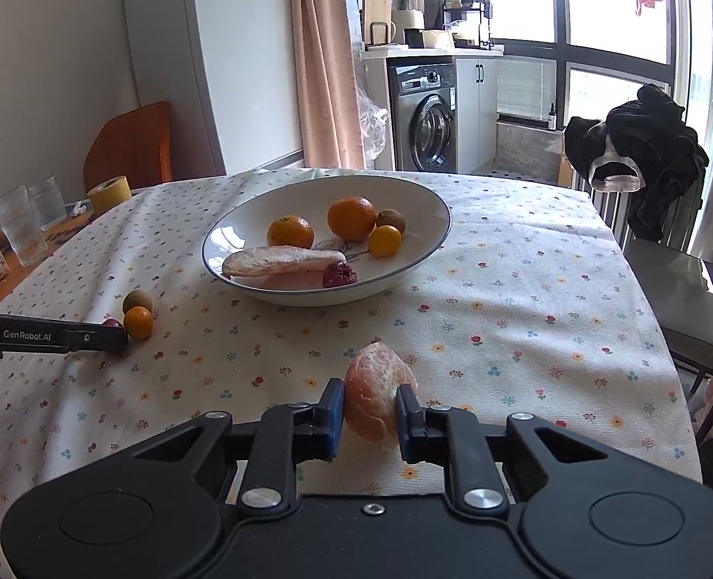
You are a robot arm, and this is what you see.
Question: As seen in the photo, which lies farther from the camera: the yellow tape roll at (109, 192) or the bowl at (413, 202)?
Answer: the yellow tape roll

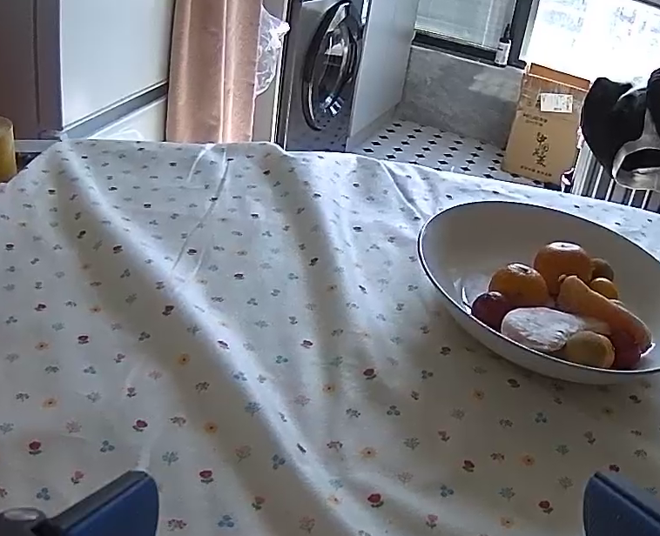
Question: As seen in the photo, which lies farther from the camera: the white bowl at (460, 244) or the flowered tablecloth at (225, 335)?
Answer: the white bowl

